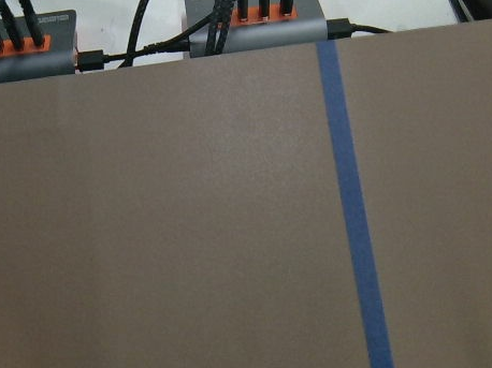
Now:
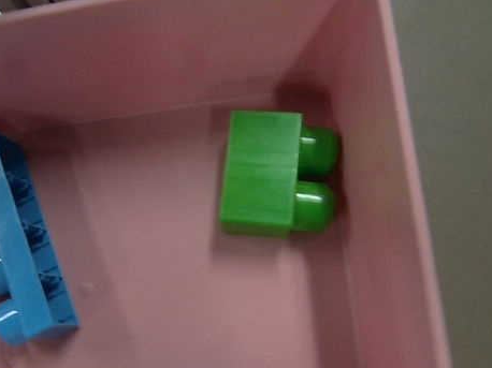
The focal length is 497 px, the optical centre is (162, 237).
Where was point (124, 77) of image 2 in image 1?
out of view
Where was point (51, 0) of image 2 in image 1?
out of view
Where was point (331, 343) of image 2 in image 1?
out of view
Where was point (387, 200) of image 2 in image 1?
out of view
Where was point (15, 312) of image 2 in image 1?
out of view
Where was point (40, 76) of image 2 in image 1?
out of view
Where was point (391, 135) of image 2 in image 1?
out of view
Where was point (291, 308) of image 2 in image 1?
out of view
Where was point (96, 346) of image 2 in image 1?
out of view
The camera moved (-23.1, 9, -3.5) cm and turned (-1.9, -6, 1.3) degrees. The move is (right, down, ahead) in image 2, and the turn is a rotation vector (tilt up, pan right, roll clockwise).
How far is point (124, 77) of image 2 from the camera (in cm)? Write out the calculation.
Same point in image 1: out of view, so can't triangulate
Depth by eye ≈ 28.0 cm
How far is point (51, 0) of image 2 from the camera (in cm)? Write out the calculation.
Same point in image 1: out of view, so can't triangulate
Depth by eye ≈ 28.1 cm
